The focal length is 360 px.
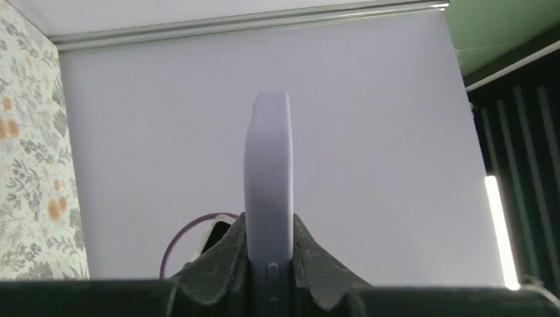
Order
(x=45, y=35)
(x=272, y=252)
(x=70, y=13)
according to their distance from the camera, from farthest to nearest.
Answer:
(x=45, y=35) > (x=70, y=13) > (x=272, y=252)

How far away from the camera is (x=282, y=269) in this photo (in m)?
0.09

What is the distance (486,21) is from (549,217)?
1.26m

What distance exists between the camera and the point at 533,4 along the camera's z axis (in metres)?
1.45

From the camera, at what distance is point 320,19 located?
2.889ft

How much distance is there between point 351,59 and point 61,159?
26.75 inches

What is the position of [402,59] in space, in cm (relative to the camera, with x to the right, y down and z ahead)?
(30.4, -24.4, 90.1)

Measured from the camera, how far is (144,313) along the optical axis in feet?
0.11

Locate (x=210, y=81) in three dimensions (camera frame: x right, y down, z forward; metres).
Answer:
(-0.161, -0.179, 0.843)

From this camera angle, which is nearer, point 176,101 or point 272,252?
point 272,252

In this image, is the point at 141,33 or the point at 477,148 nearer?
the point at 141,33

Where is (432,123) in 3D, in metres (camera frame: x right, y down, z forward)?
(0.374, -0.086, 0.884)

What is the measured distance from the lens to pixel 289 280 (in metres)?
0.10

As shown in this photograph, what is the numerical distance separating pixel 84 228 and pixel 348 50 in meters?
0.73

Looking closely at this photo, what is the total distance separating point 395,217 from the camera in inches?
33.07

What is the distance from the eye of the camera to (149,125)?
0.81 meters

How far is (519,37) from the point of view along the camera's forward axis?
174.3 centimetres

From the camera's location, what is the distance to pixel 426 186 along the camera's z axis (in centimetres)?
85.8

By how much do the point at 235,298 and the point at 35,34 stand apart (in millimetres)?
819

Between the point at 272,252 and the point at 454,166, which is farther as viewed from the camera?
the point at 454,166

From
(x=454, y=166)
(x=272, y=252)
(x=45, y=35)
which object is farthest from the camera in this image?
(x=454, y=166)

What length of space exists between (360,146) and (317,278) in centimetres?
80.2

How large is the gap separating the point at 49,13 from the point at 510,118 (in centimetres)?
243.4
